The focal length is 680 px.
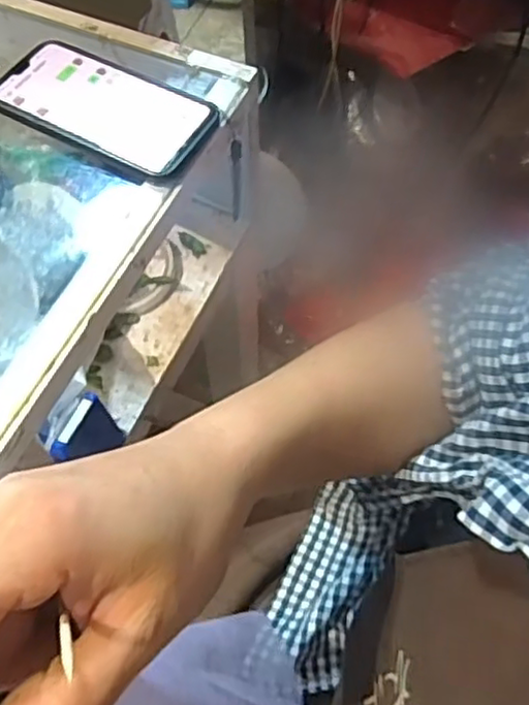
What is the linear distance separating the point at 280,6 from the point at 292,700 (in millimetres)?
822

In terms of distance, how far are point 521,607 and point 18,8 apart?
54.1 cm

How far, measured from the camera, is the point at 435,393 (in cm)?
34.7

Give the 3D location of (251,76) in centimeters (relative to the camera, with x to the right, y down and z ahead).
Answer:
(-1.0, -20.9, 48.3)

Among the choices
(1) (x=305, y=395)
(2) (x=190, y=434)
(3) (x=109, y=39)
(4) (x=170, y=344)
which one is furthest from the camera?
(4) (x=170, y=344)

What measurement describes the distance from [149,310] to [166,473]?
14.75 inches

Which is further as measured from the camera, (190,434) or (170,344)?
(170,344)

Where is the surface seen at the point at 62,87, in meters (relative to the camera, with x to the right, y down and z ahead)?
(-0.147, -0.194, 0.465)

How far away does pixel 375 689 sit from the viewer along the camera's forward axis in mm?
348

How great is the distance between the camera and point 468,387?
34.2 cm

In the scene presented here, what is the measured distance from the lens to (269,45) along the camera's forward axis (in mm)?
937

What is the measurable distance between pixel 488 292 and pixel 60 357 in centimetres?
23.8

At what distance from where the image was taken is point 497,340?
32.7 centimetres

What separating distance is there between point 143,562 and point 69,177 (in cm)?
38.9

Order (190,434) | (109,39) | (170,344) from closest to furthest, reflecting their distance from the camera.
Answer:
(190,434) → (109,39) → (170,344)

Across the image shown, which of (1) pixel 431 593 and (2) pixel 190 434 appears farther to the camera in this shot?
(1) pixel 431 593

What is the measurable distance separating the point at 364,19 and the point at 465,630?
2.455ft

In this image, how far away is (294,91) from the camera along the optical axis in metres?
0.99

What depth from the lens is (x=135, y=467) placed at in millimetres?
219

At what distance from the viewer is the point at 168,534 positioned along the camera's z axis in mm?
211

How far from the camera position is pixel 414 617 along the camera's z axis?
1.004 ft

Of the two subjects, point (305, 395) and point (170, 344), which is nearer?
point (305, 395)

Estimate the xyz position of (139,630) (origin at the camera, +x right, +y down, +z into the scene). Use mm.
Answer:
(-35, 74, 204)
